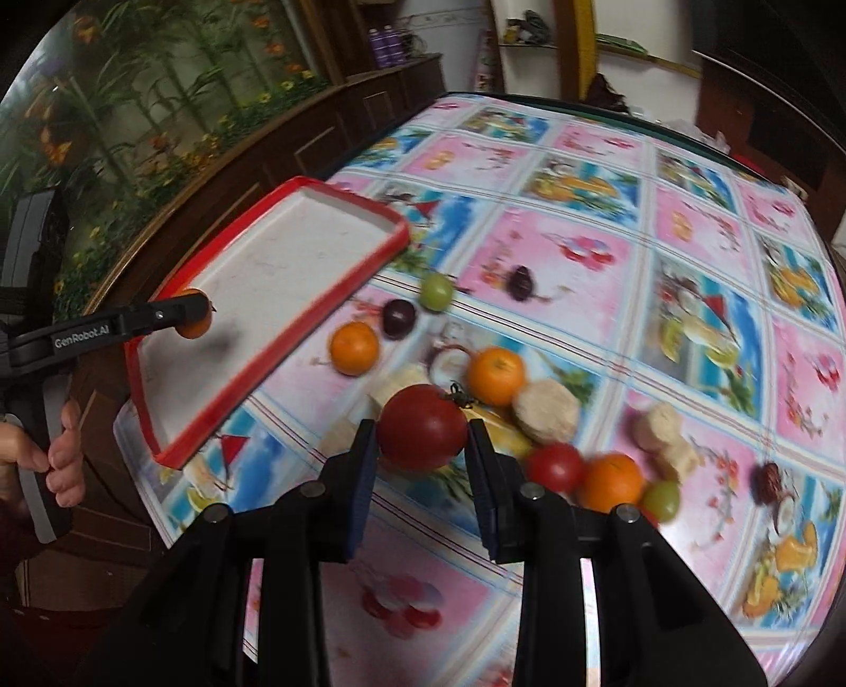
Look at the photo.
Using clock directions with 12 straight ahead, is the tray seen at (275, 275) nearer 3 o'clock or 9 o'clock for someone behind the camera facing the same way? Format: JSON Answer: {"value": "9 o'clock"}
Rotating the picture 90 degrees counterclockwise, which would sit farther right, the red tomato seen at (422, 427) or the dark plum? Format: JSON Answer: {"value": "the red tomato"}
